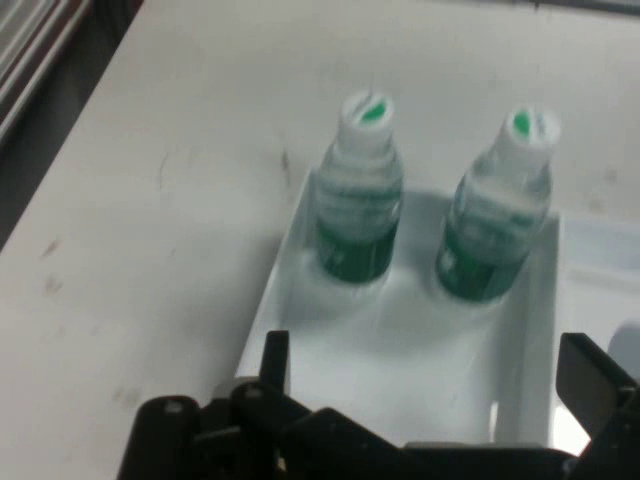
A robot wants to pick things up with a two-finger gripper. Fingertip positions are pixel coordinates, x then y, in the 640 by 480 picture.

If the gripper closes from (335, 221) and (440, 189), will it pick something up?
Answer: No

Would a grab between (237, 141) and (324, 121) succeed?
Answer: No

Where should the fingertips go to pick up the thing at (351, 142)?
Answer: [[314, 154], [408, 160]]

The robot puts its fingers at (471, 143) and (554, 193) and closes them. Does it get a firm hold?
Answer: Yes

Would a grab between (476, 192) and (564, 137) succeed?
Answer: Yes

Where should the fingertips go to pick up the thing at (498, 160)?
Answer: [[476, 124], [553, 208]]

